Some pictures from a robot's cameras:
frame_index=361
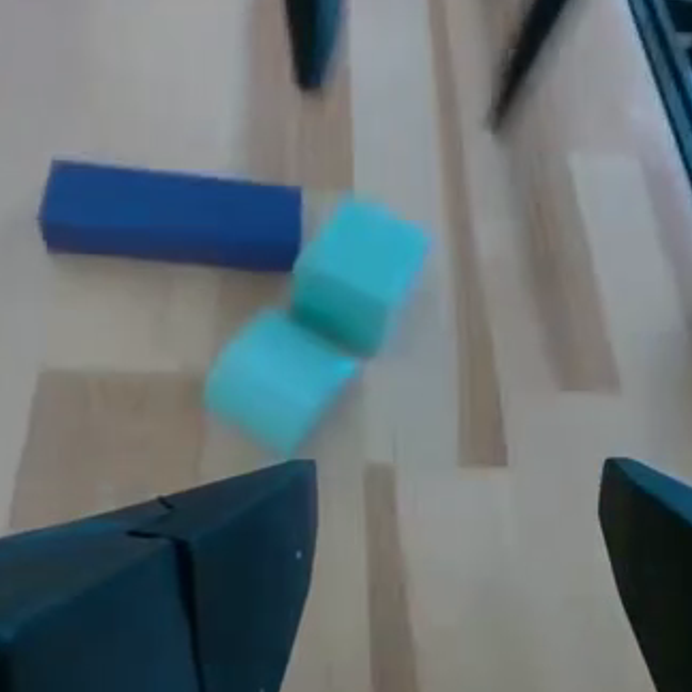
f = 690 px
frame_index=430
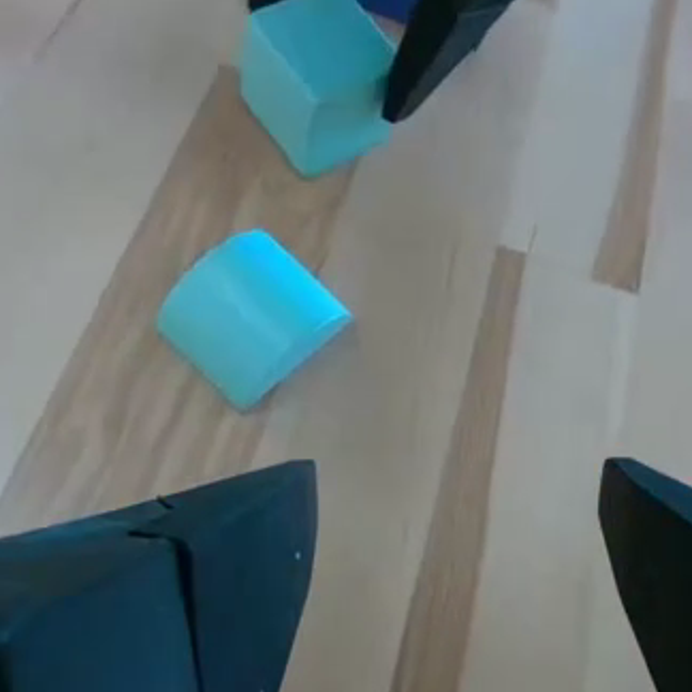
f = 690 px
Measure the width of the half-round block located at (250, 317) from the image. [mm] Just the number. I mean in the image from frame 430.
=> 35
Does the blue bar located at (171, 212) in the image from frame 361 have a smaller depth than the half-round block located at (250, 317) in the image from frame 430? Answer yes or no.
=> No
